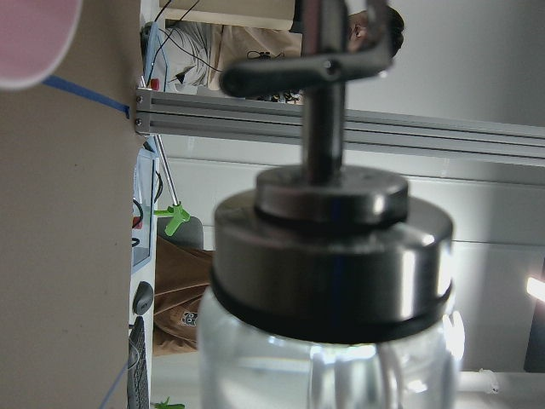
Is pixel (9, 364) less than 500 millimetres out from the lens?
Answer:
yes
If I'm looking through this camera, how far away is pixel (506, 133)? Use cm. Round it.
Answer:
62 centimetres
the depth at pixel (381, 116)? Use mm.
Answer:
601 millimetres
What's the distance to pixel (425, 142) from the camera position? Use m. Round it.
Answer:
0.61 metres
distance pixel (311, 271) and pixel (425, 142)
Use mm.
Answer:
508 millimetres
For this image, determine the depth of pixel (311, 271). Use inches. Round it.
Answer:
7 inches
